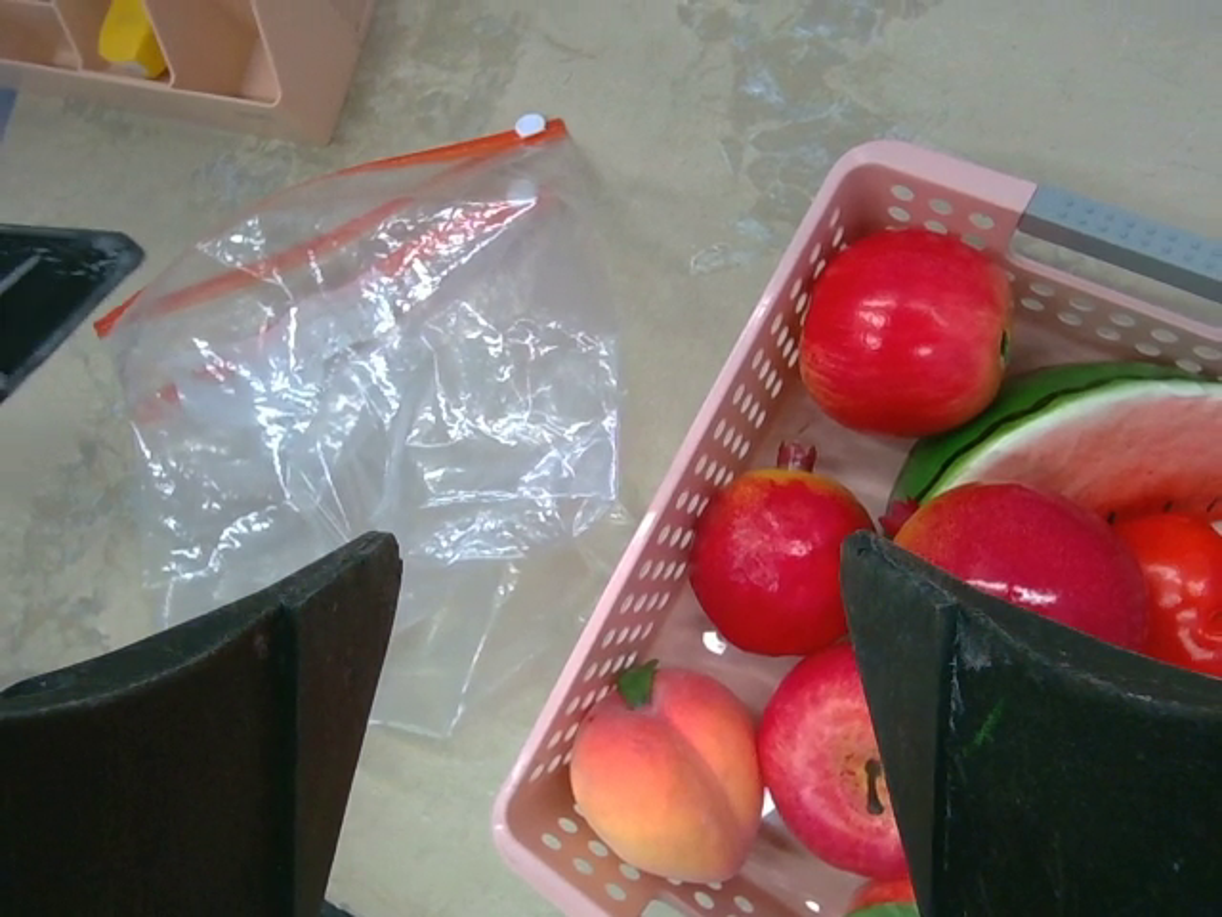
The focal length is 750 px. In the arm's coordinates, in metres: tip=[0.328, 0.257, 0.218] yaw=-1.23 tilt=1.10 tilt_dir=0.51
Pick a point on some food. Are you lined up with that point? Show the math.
Food: at (774, 530)
Spot straight below the gripper: (739, 571)
Offset right in the picture ≈ 0.014 m
Offset up in the picture ≈ 0.014 m
Picture right, in the arm's axes = (cos(yaw), sin(yaw)) = (cos(-1.23), sin(-1.23)) = (0.334, -0.942)
Picture up, in the arm's axes = (-sin(yaw), cos(yaw)) = (0.942, 0.334)
Move = offset right × picture right + offset up × picture up = 0.014 × (0.334, -0.942) + 0.014 × (0.942, 0.334) = (0.018, -0.009) m
New position = tip + move = (0.328, 0.257) + (0.018, -0.009) = (0.346, 0.248) m
Distance to move = √(0.018² + (-0.009)²) = 0.02012 m
Lined up (within 0.02 m)? 0.02012 ≥ 0.02, so no
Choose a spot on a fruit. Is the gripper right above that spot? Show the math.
Fruit: at (663, 772)
Spot straight below the gripper: (739, 571)
Offset right in the picture ≈ -0.027 m
Offset up in the picture ≈ -0.070 m
Picture right, in the arm's axes = (cos(yaw), sin(yaw)) = (cos(-1.23), sin(-1.23)) = (0.334, -0.942)
Picture up, in the arm's axes = (-sin(yaw), cos(yaw)) = (0.942, 0.334)
Move = offset right × picture right + offset up × picture up = -0.027 × (0.334, -0.942) + (-0.070) × (0.942, 0.334) = (-0.075, 0.002) m
New position = tip + move = (0.328, 0.257) + (-0.075, 0.002) = (0.253, 0.259) m
Distance to move = √((-0.075)² + 0.002²) = 0.075 m
Lined up (within 0.02 m)? 0.075 ≥ 0.02, so no
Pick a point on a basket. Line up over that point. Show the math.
Basket: at (888, 182)
Spot straight below the gripper: (739, 571)
Offset right in the picture ≈ 0.062 m
Offset up in the picture ≈ 0.136 m
Picture right, in the arm's axes = (cos(yaw), sin(yaw)) = (cos(-1.23), sin(-1.23)) = (0.334, -0.942)
Picture up, in the arm's axes = (-sin(yaw), cos(yaw)) = (0.942, 0.334)
Move = offset right × picture right + offset up × picture up = 0.062 × (0.334, -0.942) + 0.136 × (0.942, 0.334) = (0.149, -0.013) m
New position = tip + move = (0.328, 0.257) + (0.149, -0.013) = (0.477, 0.244) m
Distance to move = √(0.149² + (-0.013)²) = 0.150 m
Lined up to begin with (within 0.02 m)? 0.150 ≥ 0.02, so no
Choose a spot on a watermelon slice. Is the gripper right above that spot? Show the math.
Watermelon slice: at (1121, 438)
Spot straight below the gripper: (739, 571)
Offset right in the picture ≈ 0.130 m
Offset up in the picture ≈ 0.042 m
Picture right, in the arm's axes = (cos(yaw), sin(yaw)) = (cos(-1.23), sin(-1.23)) = (0.334, -0.942)
Picture up, in the arm's axes = (-sin(yaw), cos(yaw)) = (0.942, 0.334)
Move = offset right × picture right + offset up × picture up = 0.130 × (0.334, -0.942) + 0.042 × (0.942, 0.334) = (0.083, -0.108) m
New position = tip + move = (0.328, 0.257) + (0.083, -0.108) = (0.411, 0.149) m
Distance to move = √(0.083² + (-0.108)²) = 0.136 m
Lined up (within 0.02 m)? 0.136 ≥ 0.02, so no
